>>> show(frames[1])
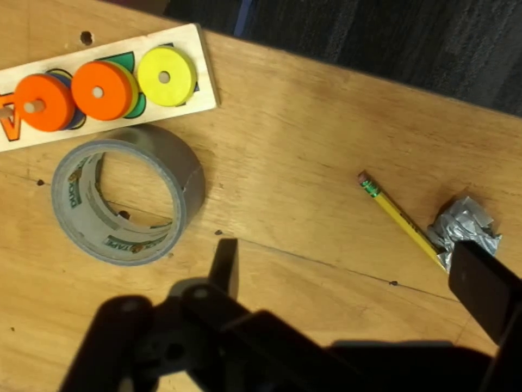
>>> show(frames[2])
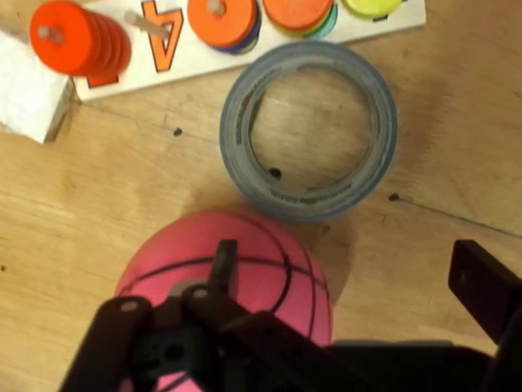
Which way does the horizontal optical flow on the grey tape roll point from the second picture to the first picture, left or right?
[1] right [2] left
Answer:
2
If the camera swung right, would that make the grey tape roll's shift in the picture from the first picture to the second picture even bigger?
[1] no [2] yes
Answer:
1
